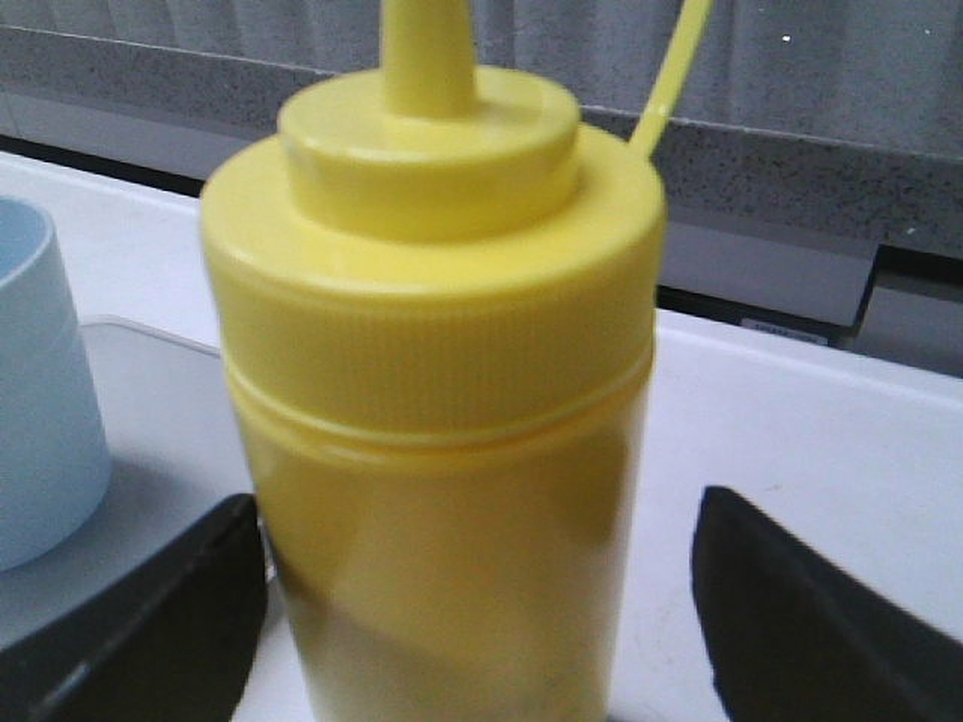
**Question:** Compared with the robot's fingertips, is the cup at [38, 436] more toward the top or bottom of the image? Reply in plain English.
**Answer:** The cup at [38, 436] is nearer the top of the image than the robot's fingertips.

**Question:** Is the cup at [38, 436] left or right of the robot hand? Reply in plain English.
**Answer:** Aligning the TCP with the cup at [38, 436] requires a shift to the left.

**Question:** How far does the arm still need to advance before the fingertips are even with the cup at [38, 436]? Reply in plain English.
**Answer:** Ignoring sideways offset, the cup at [38, 436] is ahead of the fingertips along the gripper's pointing direction by 0.066 m.

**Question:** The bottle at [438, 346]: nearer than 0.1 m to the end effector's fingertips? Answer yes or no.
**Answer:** yes

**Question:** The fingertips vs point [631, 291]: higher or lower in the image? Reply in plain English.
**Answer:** In the image, the fingertips appear lower than point [631, 291].

